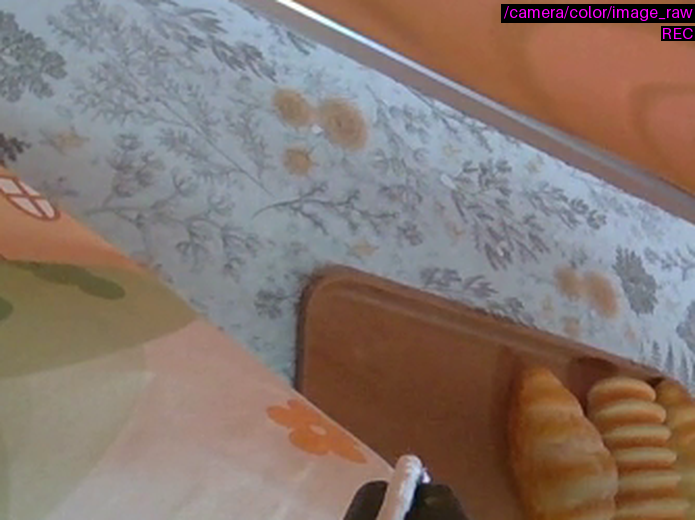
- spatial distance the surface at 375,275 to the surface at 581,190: 27.1cm.
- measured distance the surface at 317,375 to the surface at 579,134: 41.0cm.
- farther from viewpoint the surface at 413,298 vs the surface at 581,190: The surface at 581,190.
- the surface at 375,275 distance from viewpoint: 50.4cm.
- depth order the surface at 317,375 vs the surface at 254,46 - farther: The surface at 254,46.
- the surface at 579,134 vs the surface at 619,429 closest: The surface at 619,429.
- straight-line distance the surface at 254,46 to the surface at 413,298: 19.1cm.
